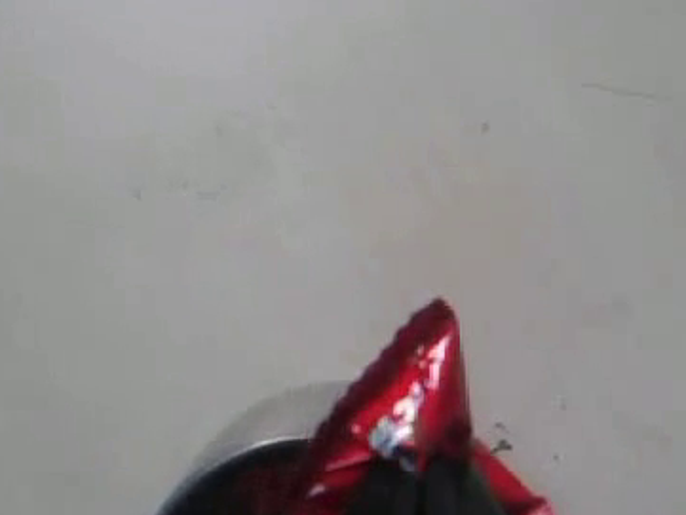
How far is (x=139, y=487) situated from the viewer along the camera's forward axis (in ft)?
0.83

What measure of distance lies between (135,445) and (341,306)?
66 mm

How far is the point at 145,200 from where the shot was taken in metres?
0.26

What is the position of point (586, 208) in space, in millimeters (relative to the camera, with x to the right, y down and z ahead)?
(65, -13, 244)

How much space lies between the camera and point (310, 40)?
255mm

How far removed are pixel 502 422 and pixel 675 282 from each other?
59 millimetres

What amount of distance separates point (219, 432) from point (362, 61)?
10.6 cm

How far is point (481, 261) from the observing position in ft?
0.81

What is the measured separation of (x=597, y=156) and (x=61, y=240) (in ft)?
0.47

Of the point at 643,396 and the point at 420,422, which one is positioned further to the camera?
the point at 643,396

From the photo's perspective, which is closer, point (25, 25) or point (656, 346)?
point (656, 346)

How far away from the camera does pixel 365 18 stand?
254 mm

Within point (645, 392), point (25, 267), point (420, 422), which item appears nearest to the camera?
point (420, 422)

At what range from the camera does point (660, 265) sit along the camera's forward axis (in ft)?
0.79

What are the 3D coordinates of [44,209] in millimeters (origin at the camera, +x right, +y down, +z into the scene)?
(-79, -13, 260)

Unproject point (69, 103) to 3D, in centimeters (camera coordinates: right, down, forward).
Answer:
(-7.3, -4.1, 26.1)

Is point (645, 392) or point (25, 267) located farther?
point (25, 267)

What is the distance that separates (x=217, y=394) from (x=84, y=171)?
2.74 inches

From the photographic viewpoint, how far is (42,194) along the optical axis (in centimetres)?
26.1

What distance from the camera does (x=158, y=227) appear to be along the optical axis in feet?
0.84

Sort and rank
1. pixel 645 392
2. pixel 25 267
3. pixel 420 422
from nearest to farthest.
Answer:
pixel 420 422 < pixel 645 392 < pixel 25 267

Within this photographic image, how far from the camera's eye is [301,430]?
7.03 inches

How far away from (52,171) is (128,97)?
28mm
